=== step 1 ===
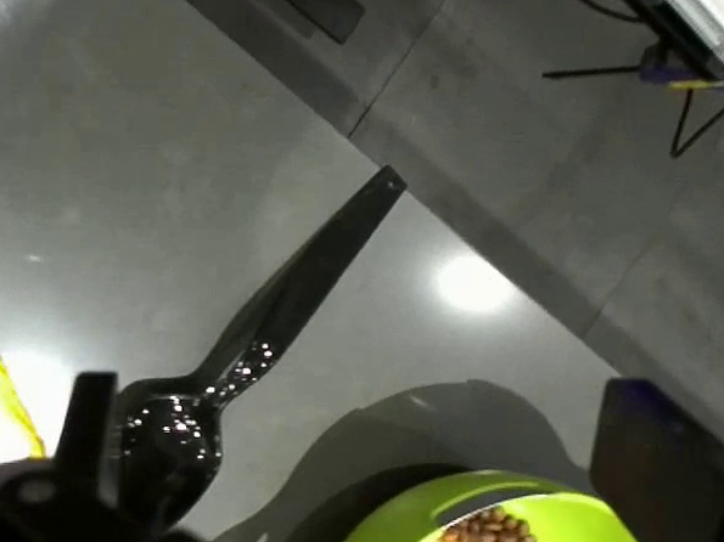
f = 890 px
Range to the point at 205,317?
About 43.4 cm.
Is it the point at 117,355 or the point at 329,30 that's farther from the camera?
The point at 329,30.
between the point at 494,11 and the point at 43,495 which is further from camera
The point at 494,11.
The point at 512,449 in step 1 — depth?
About 53.2 cm.
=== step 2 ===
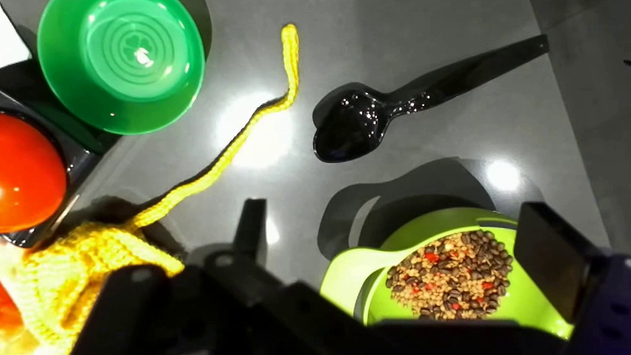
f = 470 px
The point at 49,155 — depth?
About 31.6 cm.
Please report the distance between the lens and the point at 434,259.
About 47.6 cm.
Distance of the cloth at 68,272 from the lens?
About 38.9 cm.
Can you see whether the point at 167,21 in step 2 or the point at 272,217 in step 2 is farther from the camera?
The point at 272,217 in step 2.
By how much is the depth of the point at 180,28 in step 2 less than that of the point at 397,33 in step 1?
118.2 cm.
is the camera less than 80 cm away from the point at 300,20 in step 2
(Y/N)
Y.
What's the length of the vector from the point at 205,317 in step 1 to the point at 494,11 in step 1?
About 131.9 cm.
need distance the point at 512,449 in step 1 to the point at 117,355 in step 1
About 24.1 cm.
